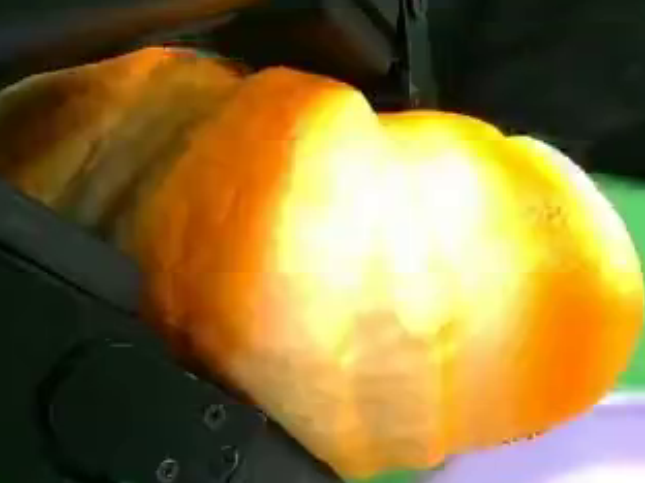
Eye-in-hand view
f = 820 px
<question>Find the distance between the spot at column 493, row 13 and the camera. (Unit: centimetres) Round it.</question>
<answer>85 cm</answer>
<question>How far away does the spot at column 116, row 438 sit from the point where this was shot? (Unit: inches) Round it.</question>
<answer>4 in</answer>
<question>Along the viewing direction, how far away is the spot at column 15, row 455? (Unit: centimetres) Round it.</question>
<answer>9 cm</answer>
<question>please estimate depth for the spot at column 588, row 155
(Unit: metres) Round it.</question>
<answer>0.83 m</answer>
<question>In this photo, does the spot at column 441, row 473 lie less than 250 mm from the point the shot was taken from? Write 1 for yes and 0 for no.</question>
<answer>1</answer>
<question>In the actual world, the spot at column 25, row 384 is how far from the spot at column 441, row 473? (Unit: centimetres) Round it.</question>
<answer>11 cm</answer>
